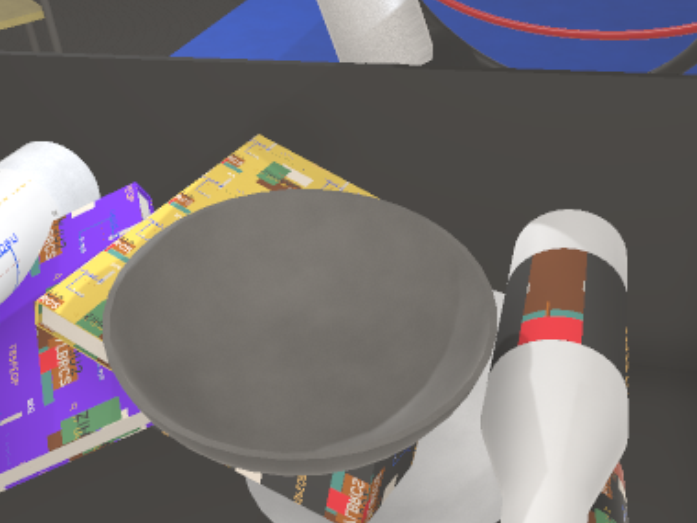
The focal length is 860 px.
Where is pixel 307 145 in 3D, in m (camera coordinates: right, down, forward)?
(-0.028, -0.077, 0.578)

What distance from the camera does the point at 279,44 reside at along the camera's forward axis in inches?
46.65

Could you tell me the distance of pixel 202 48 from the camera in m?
1.193

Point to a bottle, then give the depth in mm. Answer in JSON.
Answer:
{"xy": [554, 419], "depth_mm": 330}

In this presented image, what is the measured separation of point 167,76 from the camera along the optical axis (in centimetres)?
57.4

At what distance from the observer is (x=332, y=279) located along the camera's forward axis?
0.431 m

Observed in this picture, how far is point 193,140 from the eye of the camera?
1.962ft

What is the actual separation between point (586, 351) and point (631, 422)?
0.790 ft

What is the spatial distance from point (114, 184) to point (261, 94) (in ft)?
0.479

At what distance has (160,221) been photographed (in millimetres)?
465

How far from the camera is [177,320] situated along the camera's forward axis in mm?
400

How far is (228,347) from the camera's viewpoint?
1.331ft

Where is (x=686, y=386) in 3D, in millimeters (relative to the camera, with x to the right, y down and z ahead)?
(233, 86, 592)

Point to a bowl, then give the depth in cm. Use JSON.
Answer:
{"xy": [299, 329], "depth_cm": 41.7}
